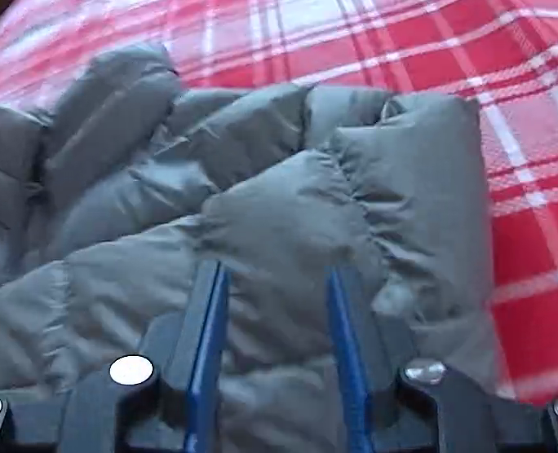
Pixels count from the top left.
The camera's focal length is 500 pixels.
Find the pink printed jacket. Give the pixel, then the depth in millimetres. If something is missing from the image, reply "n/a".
n/a
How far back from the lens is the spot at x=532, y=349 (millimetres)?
162 millimetres
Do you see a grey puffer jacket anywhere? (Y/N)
Y
